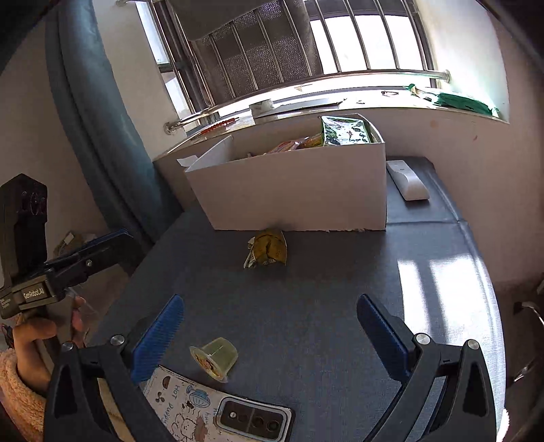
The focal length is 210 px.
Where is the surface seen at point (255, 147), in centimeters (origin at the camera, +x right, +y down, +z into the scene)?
(-2.6, -19.3, 43.4)

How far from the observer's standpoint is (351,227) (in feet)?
0.869

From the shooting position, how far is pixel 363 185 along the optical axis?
21.8 centimetres

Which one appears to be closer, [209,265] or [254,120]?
[209,265]

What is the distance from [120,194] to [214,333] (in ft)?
2.260

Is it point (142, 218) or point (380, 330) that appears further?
point (142, 218)

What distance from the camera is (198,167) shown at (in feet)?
1.101

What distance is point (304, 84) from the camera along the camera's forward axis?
714 millimetres

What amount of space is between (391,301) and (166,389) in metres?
0.249

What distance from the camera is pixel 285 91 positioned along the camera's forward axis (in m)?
0.777

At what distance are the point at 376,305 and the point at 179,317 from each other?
10.0 centimetres

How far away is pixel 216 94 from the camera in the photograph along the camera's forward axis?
86.2cm

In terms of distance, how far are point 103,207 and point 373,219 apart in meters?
0.961

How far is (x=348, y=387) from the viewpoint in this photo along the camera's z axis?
130 millimetres

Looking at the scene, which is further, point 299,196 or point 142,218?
point 142,218

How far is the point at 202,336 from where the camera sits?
211mm

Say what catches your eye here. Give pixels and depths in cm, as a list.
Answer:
- white remote (408,180): 27.3 cm
- small jelly cup (214,357): 15.6 cm
- crumpled yellow snack packet (267,252): 24.8 cm
- cartoon case (218,408): 13.4 cm

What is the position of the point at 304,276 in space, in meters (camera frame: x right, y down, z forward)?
(0.043, 0.048, 0.237)
